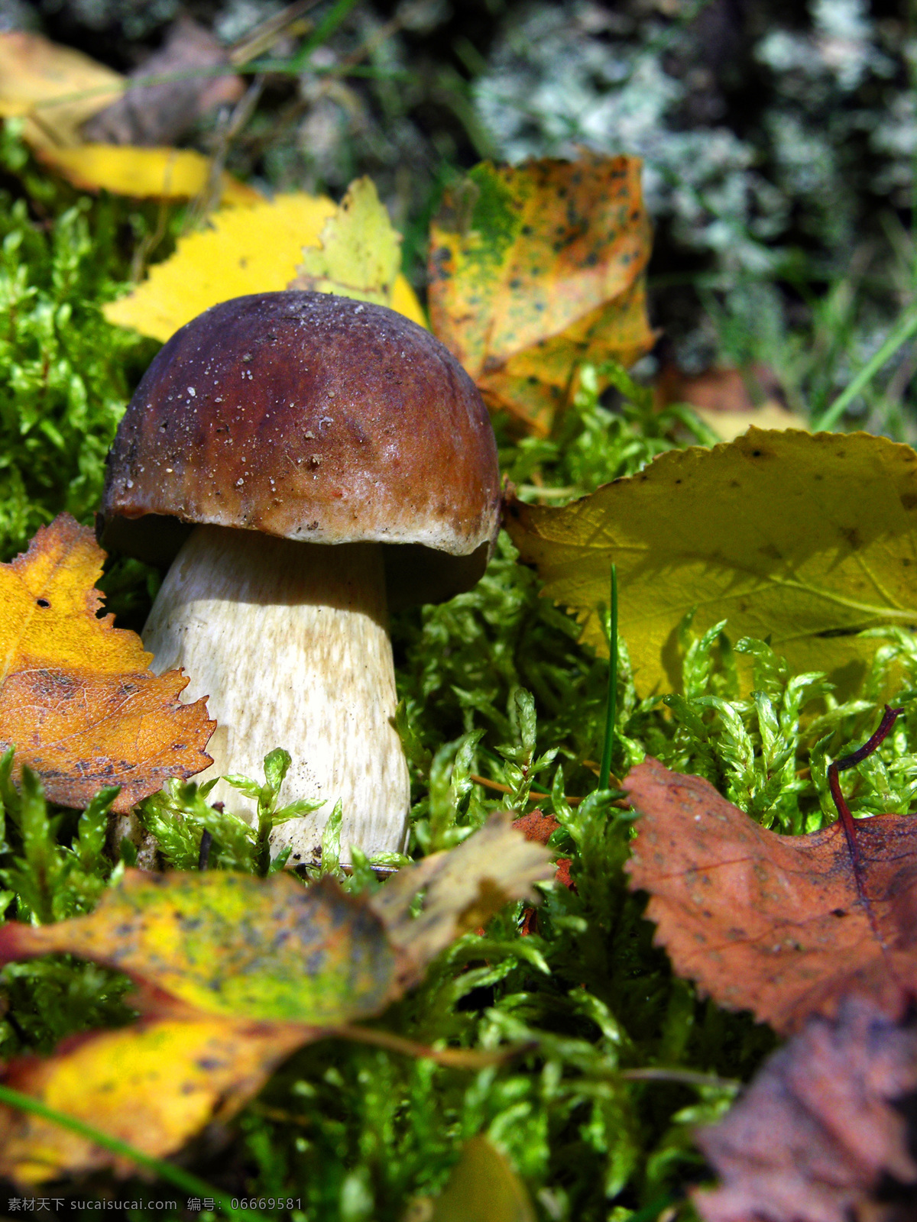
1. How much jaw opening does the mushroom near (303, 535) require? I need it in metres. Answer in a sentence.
A grasp on the mushroom near (303, 535) requires a jaw opening of about 0.045 metres.
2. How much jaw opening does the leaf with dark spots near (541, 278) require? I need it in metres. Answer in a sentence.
A grasp on the leaf with dark spots near (541, 278) requires a jaw opening of about 0.036 metres.
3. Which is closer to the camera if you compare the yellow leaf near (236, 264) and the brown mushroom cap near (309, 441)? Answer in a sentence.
When the yellow leaf near (236, 264) and the brown mushroom cap near (309, 441) are compared by distance to the camera, the closer is the brown mushroom cap.
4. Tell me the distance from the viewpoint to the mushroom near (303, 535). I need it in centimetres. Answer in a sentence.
Relative to the camera, the mushroom near (303, 535) sits at a depth of 11.6 centimetres.
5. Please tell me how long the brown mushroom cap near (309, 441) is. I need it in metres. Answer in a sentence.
From one end to the other, the brown mushroom cap near (309, 441) is roughly 0.041 metres.
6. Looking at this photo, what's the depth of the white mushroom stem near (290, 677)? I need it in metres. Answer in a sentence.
Looking through the camera, the white mushroom stem near (290, 677) is about 0.129 metres away.
